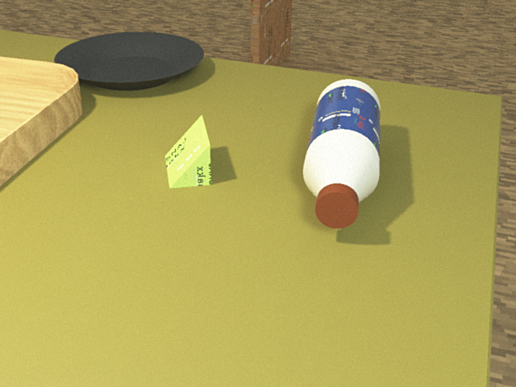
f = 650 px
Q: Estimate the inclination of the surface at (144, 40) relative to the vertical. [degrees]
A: 58
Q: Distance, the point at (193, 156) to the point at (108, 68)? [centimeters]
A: 28
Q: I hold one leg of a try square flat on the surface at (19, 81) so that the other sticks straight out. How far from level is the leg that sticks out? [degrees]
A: 0
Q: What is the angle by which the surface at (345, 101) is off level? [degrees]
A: 5
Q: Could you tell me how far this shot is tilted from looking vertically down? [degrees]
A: 58
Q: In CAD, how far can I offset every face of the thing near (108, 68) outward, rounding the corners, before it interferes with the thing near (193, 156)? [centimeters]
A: 13
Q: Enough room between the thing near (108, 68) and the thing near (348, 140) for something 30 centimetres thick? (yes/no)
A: No.
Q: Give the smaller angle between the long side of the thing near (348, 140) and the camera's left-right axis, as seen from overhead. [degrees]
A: 81
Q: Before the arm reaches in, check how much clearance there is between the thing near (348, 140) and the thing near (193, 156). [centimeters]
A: 8
